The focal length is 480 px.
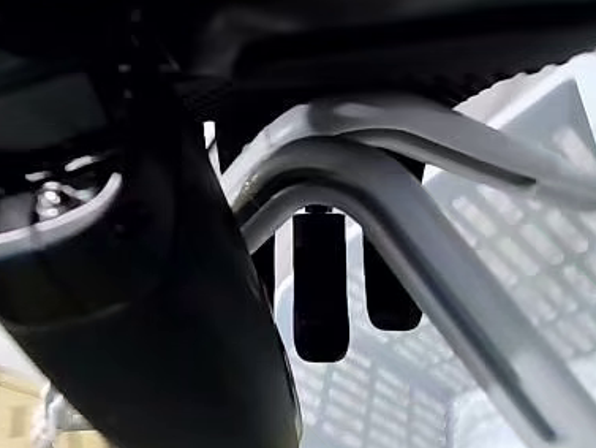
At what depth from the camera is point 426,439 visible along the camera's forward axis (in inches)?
15.43

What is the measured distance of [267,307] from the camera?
0.074 meters

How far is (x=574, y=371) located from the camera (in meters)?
0.315

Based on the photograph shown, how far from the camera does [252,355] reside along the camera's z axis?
0.225ft

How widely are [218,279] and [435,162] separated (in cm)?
4.4

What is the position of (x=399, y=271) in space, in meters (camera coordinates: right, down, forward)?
(0.017, 0.008, 0.079)

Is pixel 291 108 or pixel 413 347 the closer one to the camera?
pixel 291 108

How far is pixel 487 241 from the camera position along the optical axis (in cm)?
32.1

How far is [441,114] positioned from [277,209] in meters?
0.031

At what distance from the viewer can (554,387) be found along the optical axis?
0.075 m

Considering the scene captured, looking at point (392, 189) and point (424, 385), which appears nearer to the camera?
point (392, 189)

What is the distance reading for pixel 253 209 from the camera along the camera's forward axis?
8.5cm

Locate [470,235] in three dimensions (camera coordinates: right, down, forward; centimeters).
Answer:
(11.6, 0.8, 32.5)

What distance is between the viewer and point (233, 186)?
3.35 inches

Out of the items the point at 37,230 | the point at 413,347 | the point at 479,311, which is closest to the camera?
the point at 37,230

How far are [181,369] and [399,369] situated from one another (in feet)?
1.223

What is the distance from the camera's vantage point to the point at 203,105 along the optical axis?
0.069 meters

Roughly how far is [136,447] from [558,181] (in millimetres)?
104

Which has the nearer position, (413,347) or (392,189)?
(392,189)

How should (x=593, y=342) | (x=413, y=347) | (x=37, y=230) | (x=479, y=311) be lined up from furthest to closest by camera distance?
1. (x=413, y=347)
2. (x=593, y=342)
3. (x=479, y=311)
4. (x=37, y=230)

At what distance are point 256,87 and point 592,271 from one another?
1.034 feet

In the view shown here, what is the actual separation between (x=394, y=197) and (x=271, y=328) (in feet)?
0.094

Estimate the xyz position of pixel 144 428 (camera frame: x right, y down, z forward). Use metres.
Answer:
(-0.023, 0.031, 0.068)
